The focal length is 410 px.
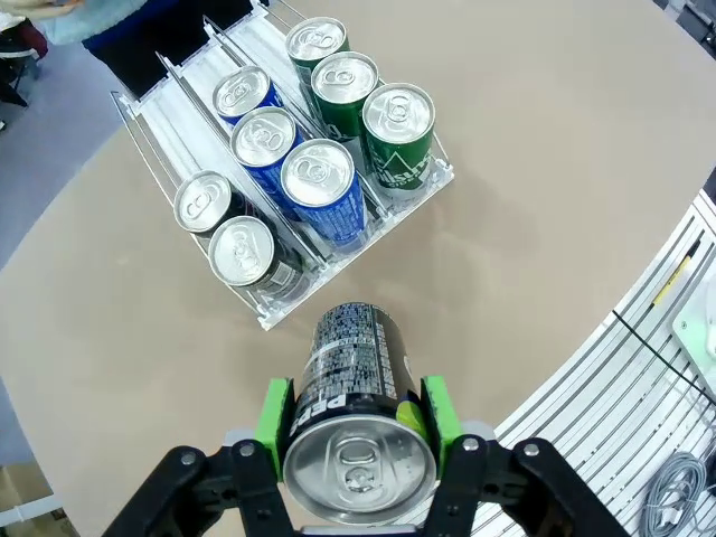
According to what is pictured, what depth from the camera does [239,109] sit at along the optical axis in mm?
291

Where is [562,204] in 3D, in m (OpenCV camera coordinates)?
(0.215, -0.071, 0.390)

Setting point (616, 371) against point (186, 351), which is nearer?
point (186, 351)

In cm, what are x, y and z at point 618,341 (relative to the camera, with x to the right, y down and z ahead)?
(36.2, 9.9, 48.0)

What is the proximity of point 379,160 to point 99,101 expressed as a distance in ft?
6.672

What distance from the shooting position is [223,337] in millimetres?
405

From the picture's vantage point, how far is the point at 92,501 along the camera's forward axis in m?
0.384

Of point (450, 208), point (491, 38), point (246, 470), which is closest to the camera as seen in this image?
point (246, 470)

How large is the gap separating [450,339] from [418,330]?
32 millimetres

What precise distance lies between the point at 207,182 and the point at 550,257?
33.2cm

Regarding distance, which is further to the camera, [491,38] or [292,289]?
[491,38]

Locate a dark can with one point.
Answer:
[350, 387]

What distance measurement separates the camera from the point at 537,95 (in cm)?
41.4

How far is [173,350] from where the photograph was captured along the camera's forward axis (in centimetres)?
40.9

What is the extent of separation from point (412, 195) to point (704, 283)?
1.650 ft

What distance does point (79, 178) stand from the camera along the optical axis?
0.472 metres

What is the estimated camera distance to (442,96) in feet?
1.397

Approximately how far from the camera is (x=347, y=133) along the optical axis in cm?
32.0
